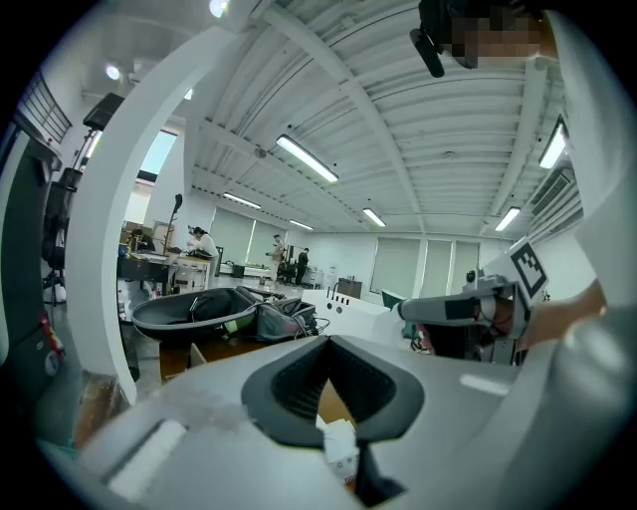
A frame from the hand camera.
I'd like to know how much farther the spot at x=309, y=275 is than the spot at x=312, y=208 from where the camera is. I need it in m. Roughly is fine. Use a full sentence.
Depth-wise, the spot at x=309, y=275 exceeds the spot at x=312, y=208 by 0.9 m.
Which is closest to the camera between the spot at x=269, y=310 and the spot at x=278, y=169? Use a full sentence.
Comparing how far the spot at x=269, y=310 and the spot at x=278, y=169 are from the camera, the nearer is the spot at x=269, y=310.
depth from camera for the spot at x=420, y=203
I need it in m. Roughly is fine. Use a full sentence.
The spot at x=420, y=203 lies at roughly 2.9 m from the camera.
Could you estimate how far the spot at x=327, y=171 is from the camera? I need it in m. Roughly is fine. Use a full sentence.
The depth of the spot at x=327, y=171 is 2.1 m.
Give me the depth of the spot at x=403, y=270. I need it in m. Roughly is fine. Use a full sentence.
Judging by eye, the spot at x=403, y=270 is 4.2 m from the camera.
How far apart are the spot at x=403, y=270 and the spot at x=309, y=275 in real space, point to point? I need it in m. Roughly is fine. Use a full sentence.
The Euclidean distance from the spot at x=403, y=270 to the spot at x=309, y=275 measures 3.1 m.
